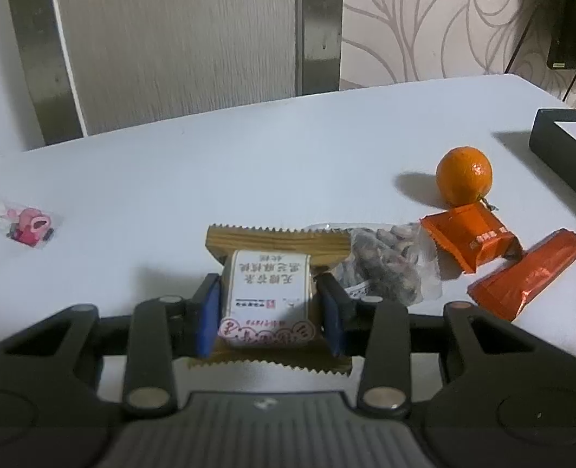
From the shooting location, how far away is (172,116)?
46.8 centimetres

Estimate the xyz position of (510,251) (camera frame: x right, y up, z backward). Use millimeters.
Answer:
(149, -15, -242)

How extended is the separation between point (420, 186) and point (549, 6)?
65.2 cm

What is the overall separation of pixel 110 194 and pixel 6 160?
0.517 ft

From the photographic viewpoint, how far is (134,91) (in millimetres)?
431

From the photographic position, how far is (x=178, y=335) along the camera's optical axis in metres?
0.11

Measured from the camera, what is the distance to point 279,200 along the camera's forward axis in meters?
0.29

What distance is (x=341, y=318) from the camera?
11.3 cm

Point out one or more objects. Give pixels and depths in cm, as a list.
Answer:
- small pink candy (14,220): 26.0 cm
- brown-and-white pastry packet (266,284): 14.1 cm

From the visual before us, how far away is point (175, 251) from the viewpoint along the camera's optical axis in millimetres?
252

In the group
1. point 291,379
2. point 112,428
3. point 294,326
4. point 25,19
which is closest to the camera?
point 112,428

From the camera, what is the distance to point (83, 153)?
1.118 feet

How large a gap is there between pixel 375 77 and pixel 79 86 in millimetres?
432

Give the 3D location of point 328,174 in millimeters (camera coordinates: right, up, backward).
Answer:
(32, 47, -317)

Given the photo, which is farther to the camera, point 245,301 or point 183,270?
point 183,270

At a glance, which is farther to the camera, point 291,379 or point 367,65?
point 367,65

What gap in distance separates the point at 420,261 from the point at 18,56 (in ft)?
1.66

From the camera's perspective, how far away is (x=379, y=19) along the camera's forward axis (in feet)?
1.72
